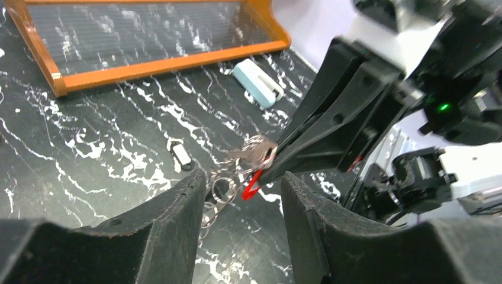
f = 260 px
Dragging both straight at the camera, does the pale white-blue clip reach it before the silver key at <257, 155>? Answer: no
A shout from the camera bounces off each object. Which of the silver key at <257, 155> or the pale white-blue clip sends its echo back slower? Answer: the pale white-blue clip
